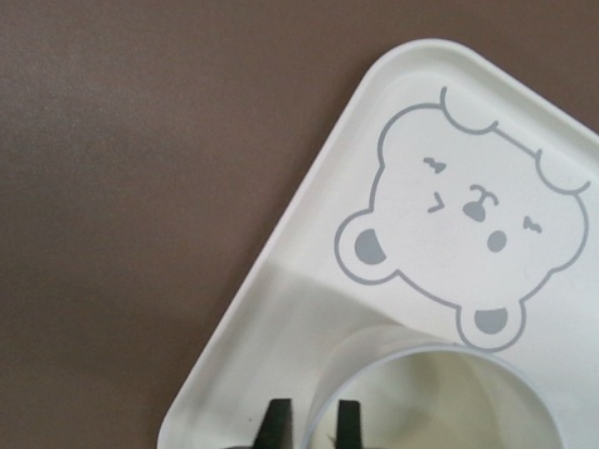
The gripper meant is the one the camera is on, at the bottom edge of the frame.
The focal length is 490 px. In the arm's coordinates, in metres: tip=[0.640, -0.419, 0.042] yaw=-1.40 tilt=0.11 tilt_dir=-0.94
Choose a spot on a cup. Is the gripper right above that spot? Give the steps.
Cup: pixel (444, 404)
Spot straight below the gripper: (313, 446)
Gap right in the picture ≈ 0.057 m
Gap up in the picture ≈ -0.001 m
Picture right, in the arm's axes = (cos(yaw), sin(yaw)) = (cos(-1.40), sin(-1.40)) = (0.170, -0.985)
Picture up, in the arm's axes = (-sin(yaw), cos(yaw)) = (0.985, 0.170)
Move = gap right * picture right + gap up * picture up = 0.057 * (0.170, -0.985) + (-0.001) * (0.985, 0.170) = (0.009, -0.056) m
Target = tip + move = (0.640, -0.419) + (0.009, -0.056) = (0.649, -0.475) m
Distance to move = sqrt(0.009^2 + (-0.056)^2) = 0.057 m
Lined up (within 0.02 m)? 0.057 >= 0.02, so no
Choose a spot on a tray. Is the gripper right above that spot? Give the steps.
Tray: pixel (458, 213)
Spot straight below the gripper: (313, 446)
Gap right in the picture ≈ 0.067 m
Gap up in the picture ≈ 0.081 m
Picture right, in the arm's axes = (cos(yaw), sin(yaw)) = (cos(-1.40), sin(-1.40)) = (0.170, -0.985)
Picture up, in the arm's axes = (-sin(yaw), cos(yaw)) = (0.985, 0.170)
Move = gap right * picture right + gap up * picture up = 0.067 * (0.170, -0.985) + 0.081 * (0.985, 0.170) = (0.091, -0.052) m
Target = tip + move = (0.640, -0.419) + (0.091, -0.052) = (0.731, -0.471) m
Distance to move = sqrt(0.091^2 + (-0.052)^2) = 0.105 m
Lined up (within 0.02 m)? 0.105 >= 0.02, so no
